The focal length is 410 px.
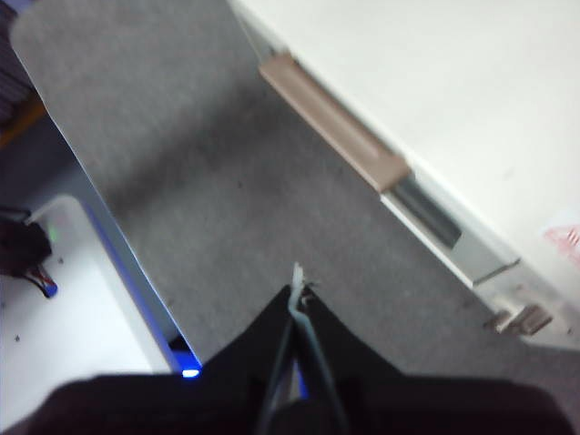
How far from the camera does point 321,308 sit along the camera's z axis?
0.111 meters

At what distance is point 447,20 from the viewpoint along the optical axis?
0.837ft

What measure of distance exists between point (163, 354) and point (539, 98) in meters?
0.419

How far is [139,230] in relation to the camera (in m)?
0.501

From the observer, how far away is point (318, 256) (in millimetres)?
442

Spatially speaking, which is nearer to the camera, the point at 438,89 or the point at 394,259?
the point at 438,89

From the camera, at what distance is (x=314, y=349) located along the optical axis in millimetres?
91

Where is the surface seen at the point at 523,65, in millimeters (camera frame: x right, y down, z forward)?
(134, -88, 235)

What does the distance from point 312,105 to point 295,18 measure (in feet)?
0.216

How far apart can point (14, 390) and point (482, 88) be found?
1.842ft

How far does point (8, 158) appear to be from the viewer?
5.220 feet

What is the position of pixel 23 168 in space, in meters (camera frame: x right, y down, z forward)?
(-0.996, -0.182, 1.559)

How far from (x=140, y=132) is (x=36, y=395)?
33.1 centimetres

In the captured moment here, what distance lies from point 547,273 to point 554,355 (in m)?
0.224

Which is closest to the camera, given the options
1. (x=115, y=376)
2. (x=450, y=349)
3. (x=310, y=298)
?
(x=115, y=376)

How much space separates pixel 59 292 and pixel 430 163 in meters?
0.461

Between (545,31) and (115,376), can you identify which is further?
(545,31)

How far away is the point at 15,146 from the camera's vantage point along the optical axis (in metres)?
1.595

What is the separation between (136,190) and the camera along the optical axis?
1.693 ft

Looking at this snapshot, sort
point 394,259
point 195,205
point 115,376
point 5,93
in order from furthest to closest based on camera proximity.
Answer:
point 5,93
point 195,205
point 394,259
point 115,376

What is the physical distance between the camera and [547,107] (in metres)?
0.225

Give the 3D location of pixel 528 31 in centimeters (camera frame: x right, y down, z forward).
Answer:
(14.1, -11.0, 24.0)
